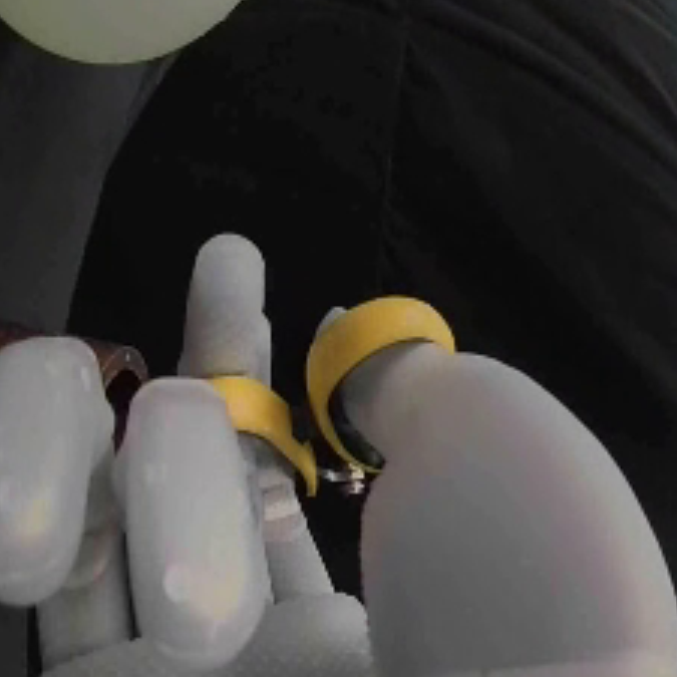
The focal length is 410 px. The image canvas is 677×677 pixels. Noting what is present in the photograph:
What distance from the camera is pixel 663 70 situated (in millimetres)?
1035

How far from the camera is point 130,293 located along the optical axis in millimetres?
588

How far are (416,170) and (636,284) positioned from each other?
1.896ft

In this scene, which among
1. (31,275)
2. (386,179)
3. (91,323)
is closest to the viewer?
(31,275)

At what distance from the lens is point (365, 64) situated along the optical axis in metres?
0.77

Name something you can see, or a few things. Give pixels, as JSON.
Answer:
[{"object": "scissors", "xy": [371, 335]}]

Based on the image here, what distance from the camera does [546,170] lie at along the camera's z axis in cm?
81.1

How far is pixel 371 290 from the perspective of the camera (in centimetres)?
66.1

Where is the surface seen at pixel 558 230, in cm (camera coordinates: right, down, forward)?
(46.2, -19.4, 78.4)

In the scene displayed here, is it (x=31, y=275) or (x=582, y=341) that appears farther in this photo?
(x=582, y=341)

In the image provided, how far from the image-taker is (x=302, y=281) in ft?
2.11

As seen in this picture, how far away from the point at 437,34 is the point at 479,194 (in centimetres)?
34.0

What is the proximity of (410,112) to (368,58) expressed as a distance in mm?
130

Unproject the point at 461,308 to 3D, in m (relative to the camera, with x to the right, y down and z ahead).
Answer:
(0.216, -0.045, 0.699)

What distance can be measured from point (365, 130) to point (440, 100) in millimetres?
190

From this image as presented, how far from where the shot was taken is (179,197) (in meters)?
0.63

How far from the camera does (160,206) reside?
0.63m

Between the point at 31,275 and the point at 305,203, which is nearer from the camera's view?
the point at 31,275
